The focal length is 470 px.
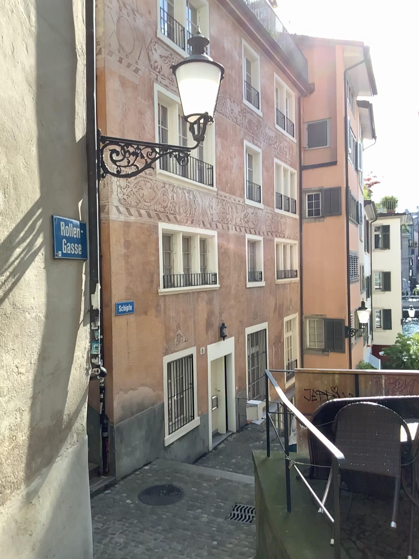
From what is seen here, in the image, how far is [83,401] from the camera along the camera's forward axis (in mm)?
3770

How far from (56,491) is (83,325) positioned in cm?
123

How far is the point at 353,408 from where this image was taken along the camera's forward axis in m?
3.38

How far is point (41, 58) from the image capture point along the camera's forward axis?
10.3 feet

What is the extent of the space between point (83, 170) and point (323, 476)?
10.9 feet

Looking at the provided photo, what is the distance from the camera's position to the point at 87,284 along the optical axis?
3795 mm

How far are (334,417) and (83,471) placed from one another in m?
2.05

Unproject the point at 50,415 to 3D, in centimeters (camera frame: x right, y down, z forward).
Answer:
(-113, 97, 328)

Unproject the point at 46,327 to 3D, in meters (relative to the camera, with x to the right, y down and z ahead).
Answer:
(-1.12, 0.34, 3.16)

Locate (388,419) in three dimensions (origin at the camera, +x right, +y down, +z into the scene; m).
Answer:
(1.23, 0.98, 3.22)

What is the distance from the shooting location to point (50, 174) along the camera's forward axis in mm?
3248

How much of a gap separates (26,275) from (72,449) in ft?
5.02

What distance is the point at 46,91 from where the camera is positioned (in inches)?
126

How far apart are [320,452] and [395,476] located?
117cm

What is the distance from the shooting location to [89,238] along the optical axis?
12.3 ft

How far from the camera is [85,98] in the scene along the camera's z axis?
3.70 meters

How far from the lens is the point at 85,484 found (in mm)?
3824

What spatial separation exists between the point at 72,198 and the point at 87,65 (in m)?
1.08
